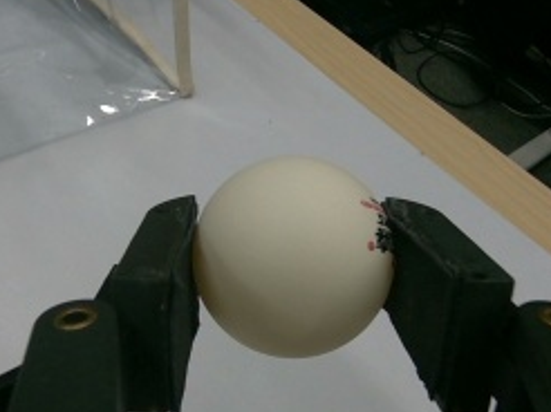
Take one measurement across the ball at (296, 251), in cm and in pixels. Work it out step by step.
True size ≈ 3.7 cm
Edge pixels: (296, 157), (296, 357)
Size in the image = 357 - 157 = 200 px
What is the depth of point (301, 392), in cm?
24.0
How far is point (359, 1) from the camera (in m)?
1.56
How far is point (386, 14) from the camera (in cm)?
162.6
